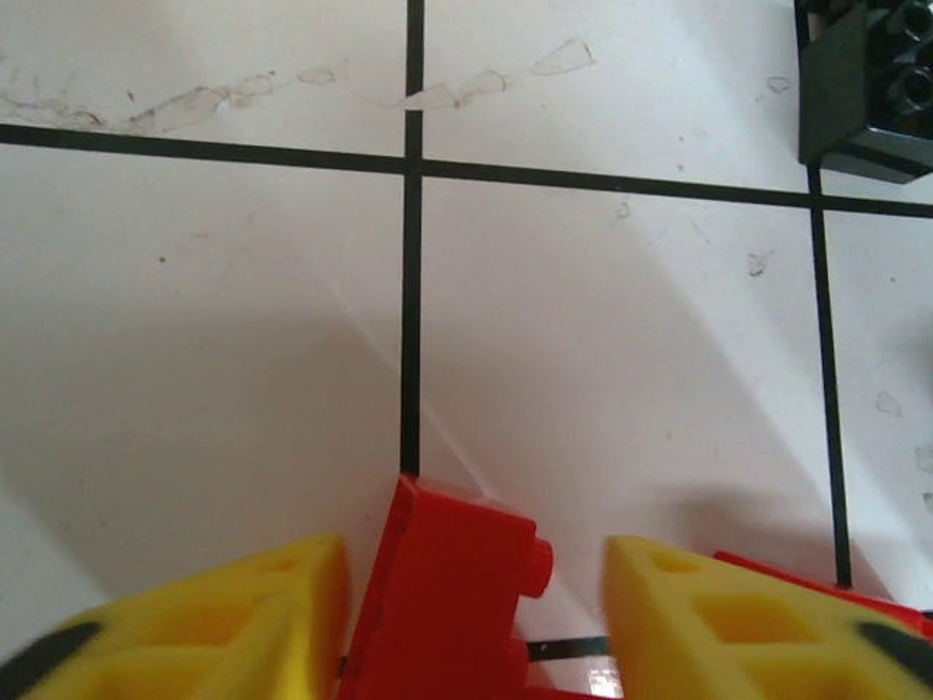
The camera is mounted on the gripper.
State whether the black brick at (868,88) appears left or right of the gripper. right
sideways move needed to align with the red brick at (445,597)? left: 0.004 m
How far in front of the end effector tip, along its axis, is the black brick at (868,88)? 0.070 m
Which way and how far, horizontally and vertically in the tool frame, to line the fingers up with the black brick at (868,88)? right: 0.087 m and up: 0.069 m
